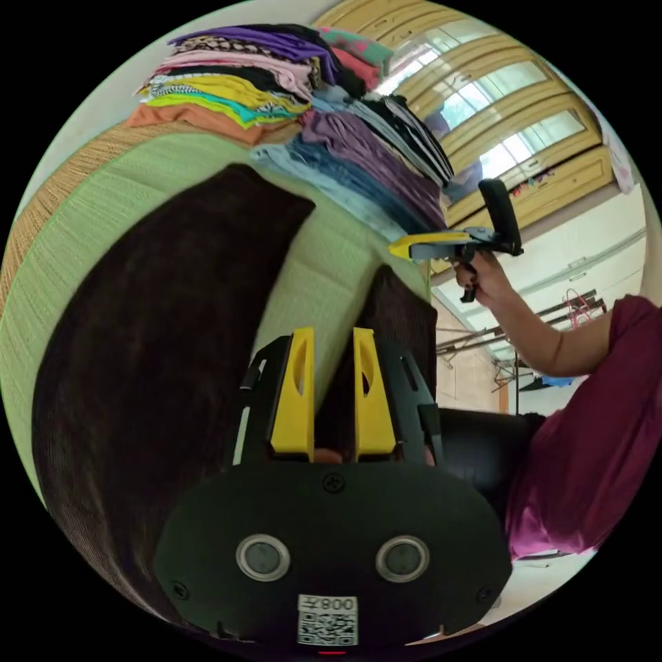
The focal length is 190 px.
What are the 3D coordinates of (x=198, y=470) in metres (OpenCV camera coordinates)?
(-0.162, 0.159, 0.165)

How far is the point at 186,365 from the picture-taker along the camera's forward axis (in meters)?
0.193

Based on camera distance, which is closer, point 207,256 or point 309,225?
point 207,256

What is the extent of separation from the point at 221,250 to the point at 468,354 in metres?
2.965

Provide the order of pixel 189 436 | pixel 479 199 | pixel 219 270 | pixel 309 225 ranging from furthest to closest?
pixel 479 199 > pixel 309 225 > pixel 219 270 > pixel 189 436

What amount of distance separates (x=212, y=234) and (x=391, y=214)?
406 millimetres

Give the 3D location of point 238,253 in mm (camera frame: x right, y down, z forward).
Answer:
(-145, -129, 261)

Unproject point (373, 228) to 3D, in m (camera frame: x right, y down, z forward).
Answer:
(0.106, -0.288, 0.462)

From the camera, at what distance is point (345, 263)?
379 mm

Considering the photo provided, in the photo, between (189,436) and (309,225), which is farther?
(309,225)

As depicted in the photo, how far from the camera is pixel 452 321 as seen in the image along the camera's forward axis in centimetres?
225.9

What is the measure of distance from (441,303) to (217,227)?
8.200ft

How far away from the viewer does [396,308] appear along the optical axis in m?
0.402

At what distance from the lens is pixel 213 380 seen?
207 millimetres

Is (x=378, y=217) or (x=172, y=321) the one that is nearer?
(x=172, y=321)

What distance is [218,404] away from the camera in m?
0.203

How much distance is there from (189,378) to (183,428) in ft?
0.202

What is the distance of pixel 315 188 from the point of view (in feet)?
1.299

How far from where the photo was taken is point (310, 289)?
0.320 metres

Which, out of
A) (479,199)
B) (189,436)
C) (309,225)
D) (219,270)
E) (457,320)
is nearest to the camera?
(189,436)

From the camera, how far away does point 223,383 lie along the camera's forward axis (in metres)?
0.213

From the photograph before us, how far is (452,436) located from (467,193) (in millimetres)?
1686

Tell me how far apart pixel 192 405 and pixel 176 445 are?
0.055 metres
